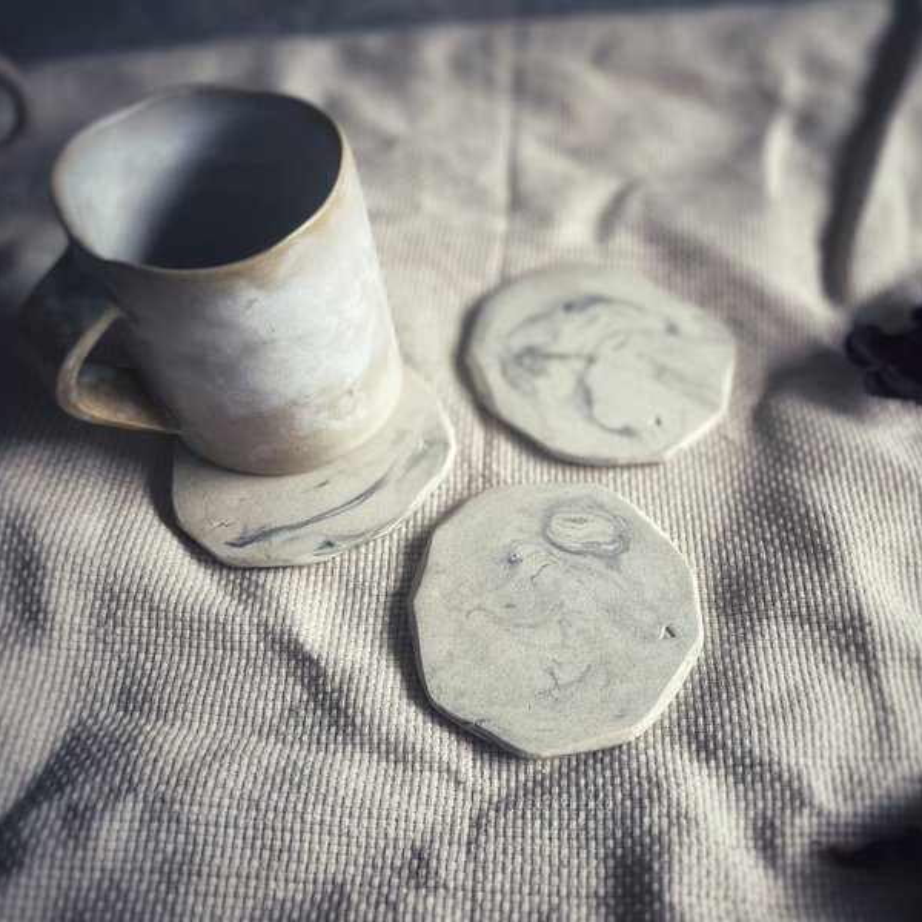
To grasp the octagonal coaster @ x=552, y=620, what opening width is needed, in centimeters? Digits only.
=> 8.8
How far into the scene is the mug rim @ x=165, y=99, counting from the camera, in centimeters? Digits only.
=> 41.7
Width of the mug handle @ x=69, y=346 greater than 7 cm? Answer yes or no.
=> No.
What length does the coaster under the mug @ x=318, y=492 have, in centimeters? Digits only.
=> 9.1
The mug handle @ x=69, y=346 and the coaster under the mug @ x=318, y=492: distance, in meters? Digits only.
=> 0.092
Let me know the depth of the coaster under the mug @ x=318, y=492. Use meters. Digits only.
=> 0.436
